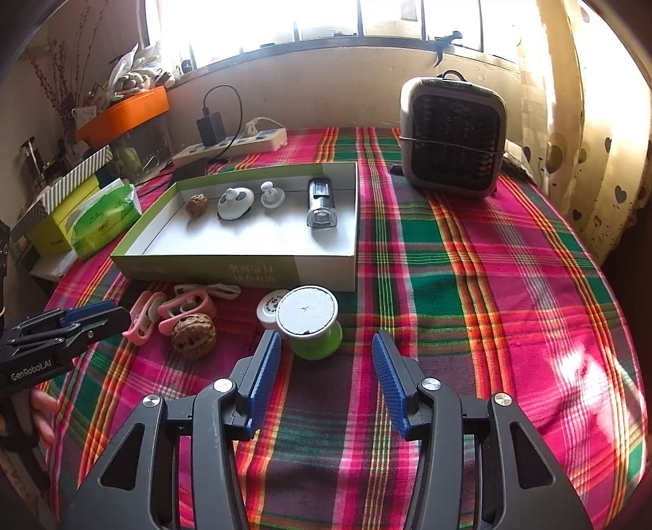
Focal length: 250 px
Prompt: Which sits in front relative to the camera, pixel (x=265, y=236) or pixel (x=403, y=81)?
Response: Pixel (x=265, y=236).

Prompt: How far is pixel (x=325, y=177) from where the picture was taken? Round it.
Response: 26 centimeters.

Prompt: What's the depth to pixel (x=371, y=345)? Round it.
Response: 15 centimeters.

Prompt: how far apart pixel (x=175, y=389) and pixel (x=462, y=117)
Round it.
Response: 34 centimeters.

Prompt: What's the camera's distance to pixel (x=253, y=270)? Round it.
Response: 17 centimeters.

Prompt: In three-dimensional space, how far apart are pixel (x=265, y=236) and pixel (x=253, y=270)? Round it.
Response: 7 centimeters.

